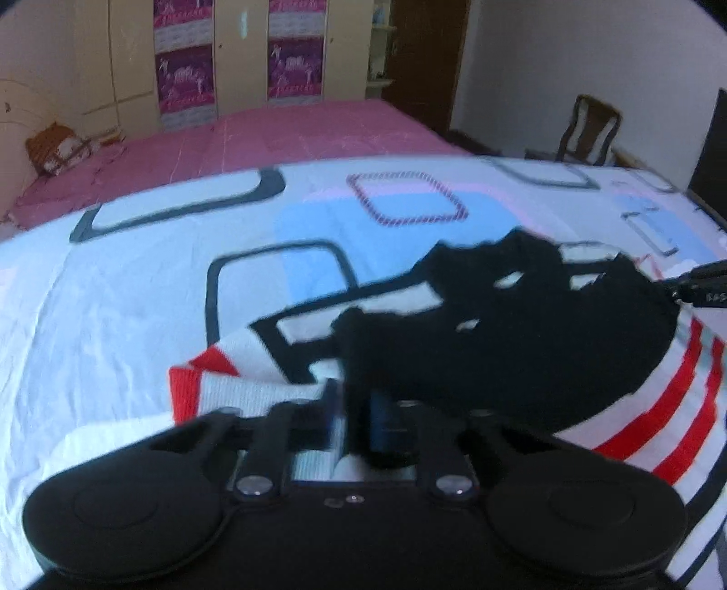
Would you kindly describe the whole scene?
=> In a bedroom, black cloth and white fabric with red and black stripes lie on a pale sheet printed with rounded rectangles, with a black gripper in the foreground. Behind the sheet is a pink-covered surface, with cream cabinet doors bearing purple-pink panels beyond it. A wooden chair stands near the wall on the right, and part of another dark gripper shows at the right edge.
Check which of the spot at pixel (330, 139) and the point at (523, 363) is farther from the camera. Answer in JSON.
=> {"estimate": "spot at pixel (330, 139)"}
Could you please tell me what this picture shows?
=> A black gripper is positioned over dark and striped fabric lying on a bed with a light patterned sheet.
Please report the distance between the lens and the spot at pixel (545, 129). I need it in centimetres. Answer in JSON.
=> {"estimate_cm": 216}
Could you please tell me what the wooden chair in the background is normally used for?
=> Sitting on
